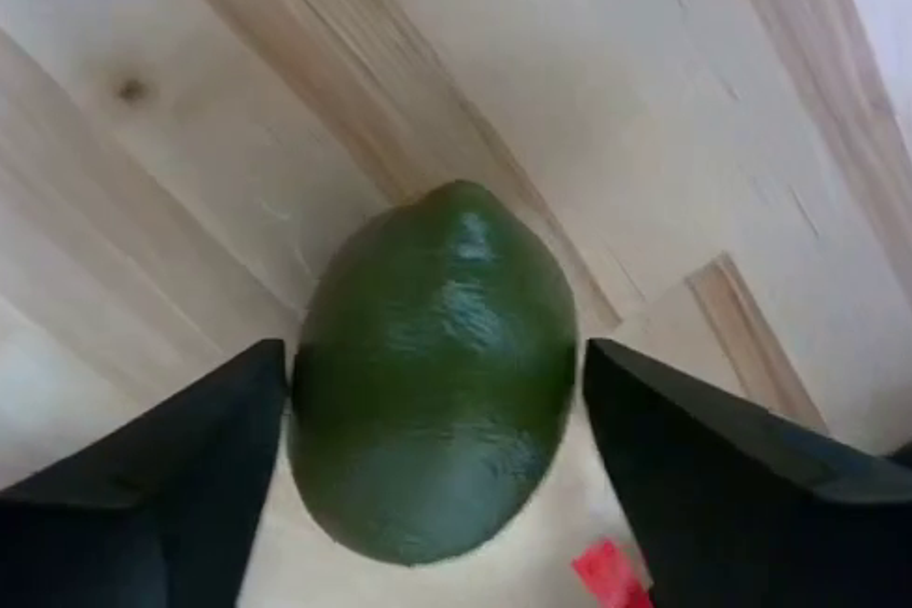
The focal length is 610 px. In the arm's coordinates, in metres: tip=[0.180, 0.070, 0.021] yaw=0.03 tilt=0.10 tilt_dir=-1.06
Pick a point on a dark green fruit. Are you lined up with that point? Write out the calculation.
Dark green fruit: pixel (439, 338)
Spot straight below the gripper: (452, 372)
Error right in the image ≈ -0.004 m
Error up in the image ≈ 0.012 m
Image right, in the arm's axes = (cos(yaw), sin(yaw)) = (cos(0.03), sin(0.03)) = (1.000, 0.030)
Image up, in the arm's axes = (-sin(yaw), cos(yaw)) = (-0.030, 1.000)
Move = error right × image right + error up × image up = -0.004 × (1.000, 0.030) + 0.012 × (-0.030, 1.000) = (-0.004, 0.012) m
New position = tip + move = (0.180, 0.070) + (-0.004, 0.012) = (0.176, 0.082) m
Distance to move = √((-0.004)² + 0.012²) = 0.013 m
Lined up (within 0.02 m)? 0.013 < 0.02, so yes
